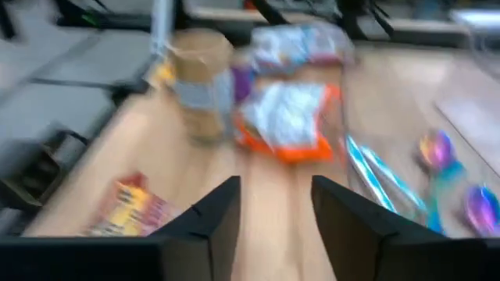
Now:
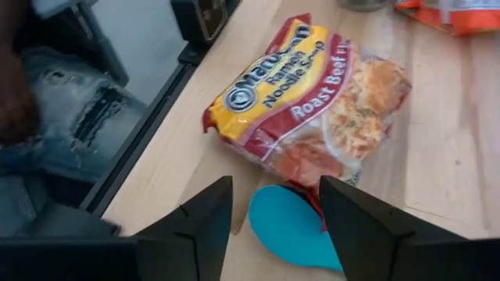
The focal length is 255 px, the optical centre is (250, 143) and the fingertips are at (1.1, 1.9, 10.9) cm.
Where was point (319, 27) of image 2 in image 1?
[140, 191]
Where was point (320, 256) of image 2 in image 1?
out of view
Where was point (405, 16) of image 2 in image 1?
[244, 151]
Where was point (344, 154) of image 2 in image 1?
out of view
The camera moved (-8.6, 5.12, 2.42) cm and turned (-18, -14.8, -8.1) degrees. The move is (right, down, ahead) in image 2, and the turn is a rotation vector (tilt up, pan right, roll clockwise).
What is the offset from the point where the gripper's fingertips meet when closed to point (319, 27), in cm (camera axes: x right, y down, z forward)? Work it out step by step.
Same point in image 1: (140, 191)
Lens distortion: small
Corrected for the turn = (140, 191) rotated by (18, 14.8, 8.1) degrees = (212, 99)
Shift in x = 212 - 319 = -107 px
Pixels from centre = 212 - 250 = -38 px
Depth = (focal length * move right - pixels from centre * move ahead) / shift = (255 * (-8.6) - (-38) * 2.42) / (-107) = (-2193 - (-91.96)) / (-107) = -2101.04 / (-107) = 19.6 cm
Right of the camera = (x - centre x) * depth / focal length = (319 - 250) * 19.6 / 255 = 5.3 cm
Down from the camera = (y - centre y) * depth / focal length = (27 - 143) * 19.6 / 255 = -8.9 cm
From the fingertips = (right, down, depth) - fingertips = (5.3, -8.9, 19.6) - (1.1, 1.9, 10.9) = (4.2, -10.8, 8.7) cm
Would the fingertips close on that exact spot? no
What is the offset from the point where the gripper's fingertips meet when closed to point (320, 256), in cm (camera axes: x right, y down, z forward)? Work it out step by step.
Same point in image 1: out of view, so can't triangulate
Depth ~ 14.4 cm
Right of the camera = (x - centre x) * depth / focal length = (320 - 250) * 14.4 / 255 = 4.0 cm
Down from the camera = (y - centre y) * depth / focal length = (256 - 143) * 14.4 / 255 = 6.4 cm
From the fingertips = (right, down, depth) - fingertips = (4.0, 6.4, 14.4) - (1.1, 1.9, 10.9) = (2.9, 4.5, 3.5) cm
Would the fingertips close on that exact spot? no
